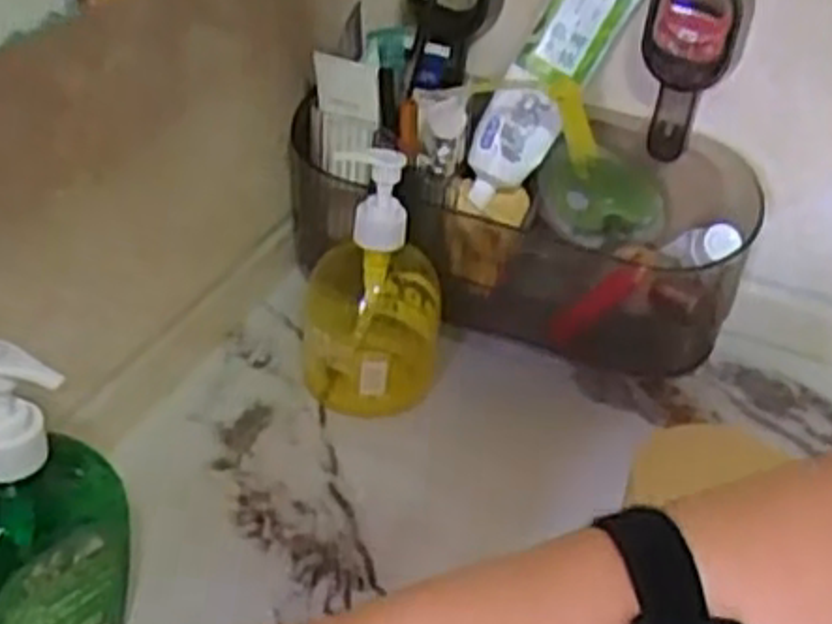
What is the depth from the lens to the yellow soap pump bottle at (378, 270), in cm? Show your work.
Edges: (372, 148), (372, 416)
Actual span across the line of sight ~ 16.9 cm
Span in pixels = 416 - 148 = 268 px
Focal length ~ 1120 px
Distance = focal length * actual span / span in pixels = 1120 * 16.9 / 268 = 70.6 cm
